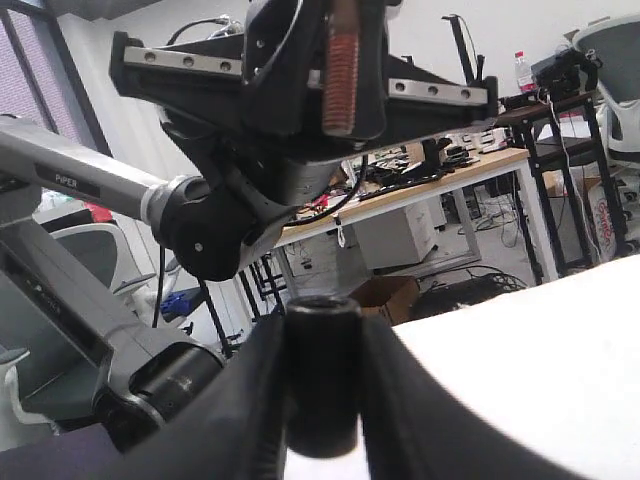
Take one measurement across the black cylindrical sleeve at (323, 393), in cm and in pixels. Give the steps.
True size: about 3.4 cm
Edges: (323, 295), (323, 458)
Apparent size = 458 - 295 = 163 px
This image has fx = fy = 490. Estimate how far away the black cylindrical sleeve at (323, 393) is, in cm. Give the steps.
Distance = focal length * true size / apparent size = 490 * 3.4 / 163 = 10.2 cm
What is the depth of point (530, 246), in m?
2.227
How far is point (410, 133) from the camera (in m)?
0.229
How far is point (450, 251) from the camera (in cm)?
314.4
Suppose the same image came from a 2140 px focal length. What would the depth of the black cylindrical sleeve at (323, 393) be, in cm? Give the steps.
Distance = focal length * true size / apparent size = 2140 * 3.4 / 163 = 44.6 cm
